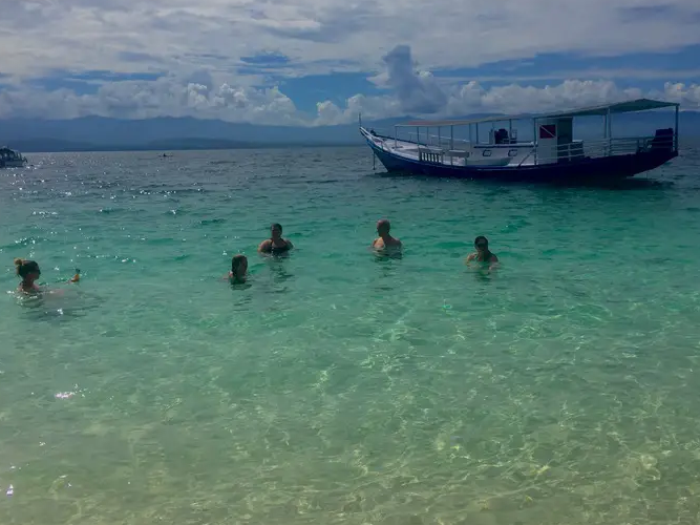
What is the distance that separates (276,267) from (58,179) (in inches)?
2569

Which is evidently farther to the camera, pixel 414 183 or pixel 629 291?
pixel 414 183

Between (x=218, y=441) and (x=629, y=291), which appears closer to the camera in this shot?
(x=218, y=441)

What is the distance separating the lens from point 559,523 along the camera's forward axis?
15.5ft

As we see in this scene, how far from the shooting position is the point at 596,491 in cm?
509

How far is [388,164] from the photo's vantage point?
50817 mm

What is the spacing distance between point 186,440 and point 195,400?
3.02 ft

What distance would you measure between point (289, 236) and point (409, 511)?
15.2 m

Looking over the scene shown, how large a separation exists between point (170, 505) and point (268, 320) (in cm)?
499

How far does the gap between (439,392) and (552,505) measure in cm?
224

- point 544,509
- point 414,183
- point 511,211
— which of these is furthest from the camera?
point 414,183

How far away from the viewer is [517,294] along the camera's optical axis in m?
11.2

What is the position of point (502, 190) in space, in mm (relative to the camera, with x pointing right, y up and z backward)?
(8882, 4206, -37368)

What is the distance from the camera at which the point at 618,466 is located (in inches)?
214

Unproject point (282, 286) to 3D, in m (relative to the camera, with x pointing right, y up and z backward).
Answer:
(-1.29, -0.45, -12.32)

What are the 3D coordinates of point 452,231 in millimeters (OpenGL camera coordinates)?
(3335, 1010, -20779)

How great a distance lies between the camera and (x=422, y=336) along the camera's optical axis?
8.97 metres

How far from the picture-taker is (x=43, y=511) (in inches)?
198

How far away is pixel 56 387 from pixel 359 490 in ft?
13.6

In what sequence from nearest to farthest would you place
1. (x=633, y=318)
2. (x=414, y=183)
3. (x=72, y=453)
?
(x=72, y=453) < (x=633, y=318) < (x=414, y=183)

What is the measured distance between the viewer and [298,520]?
4872 millimetres

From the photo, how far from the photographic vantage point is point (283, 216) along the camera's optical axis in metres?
26.5

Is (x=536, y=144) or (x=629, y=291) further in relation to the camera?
(x=536, y=144)
